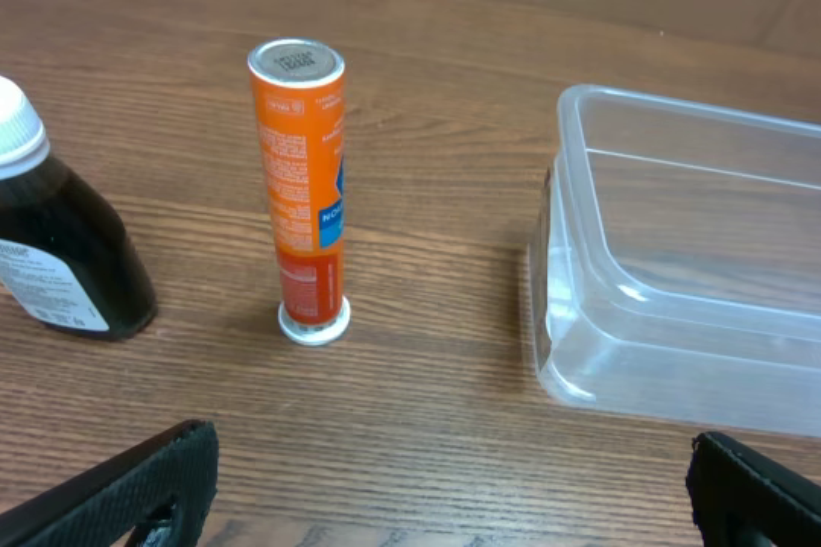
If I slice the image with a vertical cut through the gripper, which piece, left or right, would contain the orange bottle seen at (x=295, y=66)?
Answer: Left
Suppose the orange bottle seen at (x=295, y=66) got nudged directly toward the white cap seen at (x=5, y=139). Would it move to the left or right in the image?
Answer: Left
